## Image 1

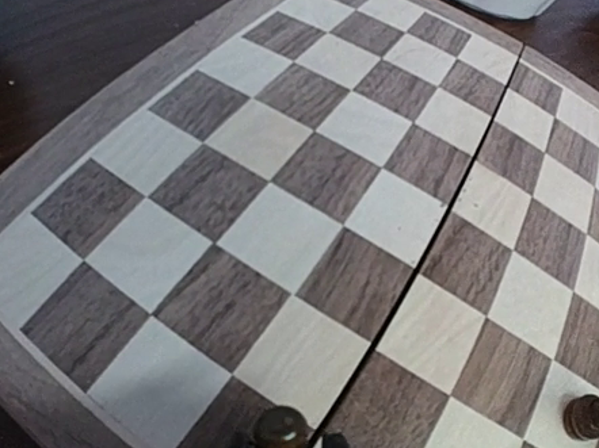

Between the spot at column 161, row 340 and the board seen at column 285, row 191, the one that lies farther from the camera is the board seen at column 285, row 191.
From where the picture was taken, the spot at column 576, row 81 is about 0.223 meters away.
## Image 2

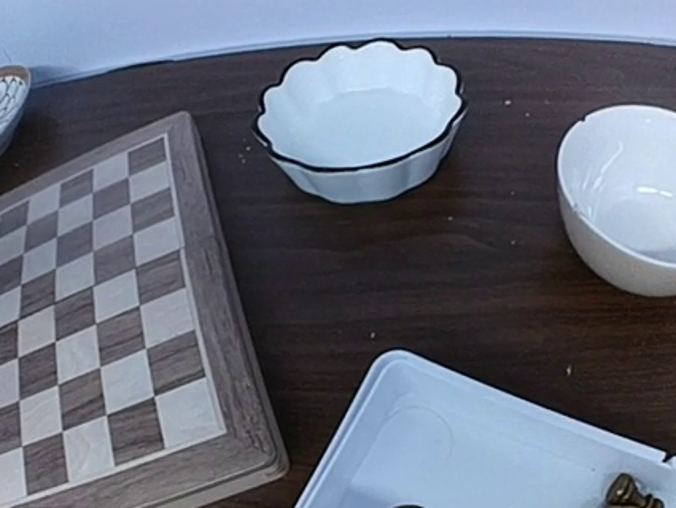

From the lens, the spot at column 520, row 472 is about 0.228 meters away.
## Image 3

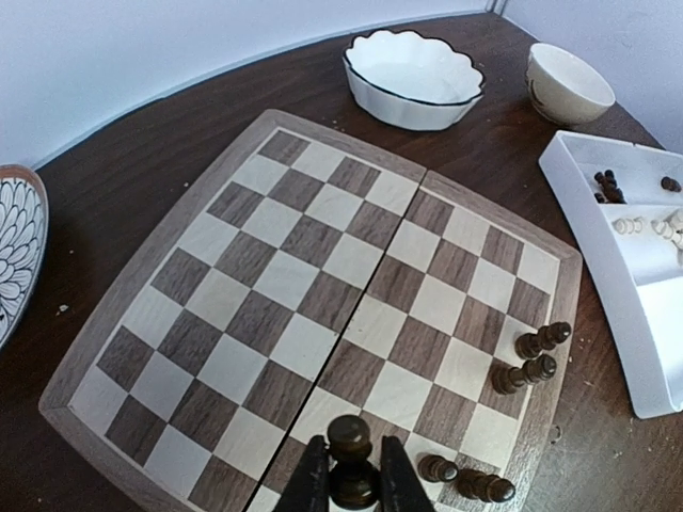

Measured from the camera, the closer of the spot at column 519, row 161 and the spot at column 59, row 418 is the spot at column 59, row 418.
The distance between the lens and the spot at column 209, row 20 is 0.300 meters.
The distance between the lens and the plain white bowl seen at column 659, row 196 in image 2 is 0.283 meters.
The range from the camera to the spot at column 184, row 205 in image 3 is 0.228 meters.
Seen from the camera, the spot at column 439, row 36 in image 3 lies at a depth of 0.426 meters.
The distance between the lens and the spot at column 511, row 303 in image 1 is 0.144 meters.
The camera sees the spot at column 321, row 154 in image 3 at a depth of 0.258 meters.
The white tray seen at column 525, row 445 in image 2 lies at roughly 0.235 meters from the camera.
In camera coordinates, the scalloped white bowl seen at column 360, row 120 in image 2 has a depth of 0.387 meters.
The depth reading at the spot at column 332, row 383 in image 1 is 0.124 meters.
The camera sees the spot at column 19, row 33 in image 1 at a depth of 0.227 meters.
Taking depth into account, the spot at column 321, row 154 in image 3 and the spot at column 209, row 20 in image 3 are 0.223 meters apart.
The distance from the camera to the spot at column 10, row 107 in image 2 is 0.514 meters.
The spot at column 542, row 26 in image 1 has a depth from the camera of 0.301 meters.
